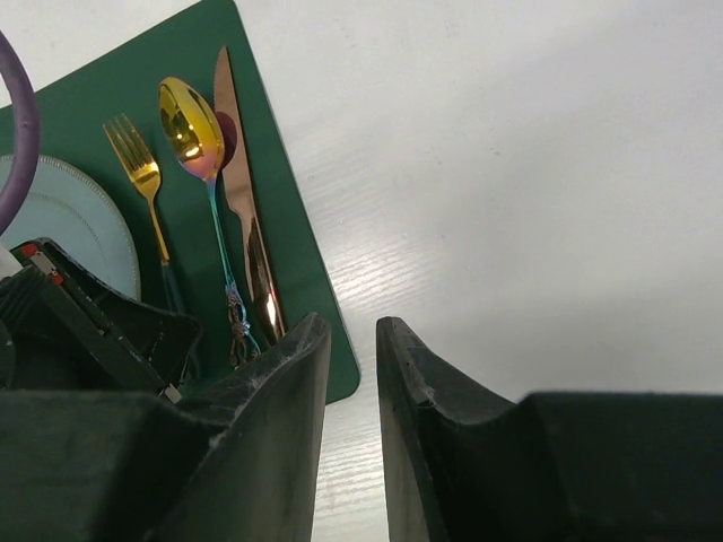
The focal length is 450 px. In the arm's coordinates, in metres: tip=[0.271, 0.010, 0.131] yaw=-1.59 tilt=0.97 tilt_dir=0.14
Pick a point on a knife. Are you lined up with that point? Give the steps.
Knife: pixel (237, 174)
Going straight down, the gripper lands at: (400, 314)
Gap right in the image ≈ -0.109 m
Gap up in the image ≈ 0.092 m
Image right, in the arm's axes = (cos(yaw), sin(yaw)) = (cos(-1.59), sin(-1.59)) = (-0.019, -1.000)
Image up, in the arm's axes = (-sin(yaw), cos(yaw)) = (1.000, -0.019)
Move = gap right * image right + gap up * image up = -0.109 * (-0.019, -1.000) + 0.092 * (1.000, -0.019) = (0.094, 0.107) m
Goal = tip + move = (0.271, 0.010) + (0.094, 0.107) = (0.365, 0.117) m
Length of the move = sqrt(0.094^2 + 0.107^2) = 0.142 m
Lined up (within 0.02 m)? 0.142 >= 0.02, so no
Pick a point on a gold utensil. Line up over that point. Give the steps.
Gold utensil: pixel (192, 129)
Going straight down, the gripper lands at: (400, 314)
Gap right in the image ≈ -0.130 m
Gap up in the image ≈ 0.117 m
Image right, in the arm's axes = (cos(yaw), sin(yaw)) = (cos(-1.59), sin(-1.59)) = (-0.019, -1.000)
Image up, in the arm's axes = (-sin(yaw), cos(yaw)) = (1.000, -0.019)
Move = gap right * image right + gap up * image up = -0.130 * (-0.019, -1.000) + 0.117 * (1.000, -0.019) = (0.119, 0.128) m
Goal = tip + move = (0.271, 0.010) + (0.119, 0.128) = (0.390, 0.138) m
Length of the move = sqrt(0.119^2 + 0.128^2) = 0.175 m
Lined up before the move (within 0.02 m)? 0.175 >= 0.02, so no
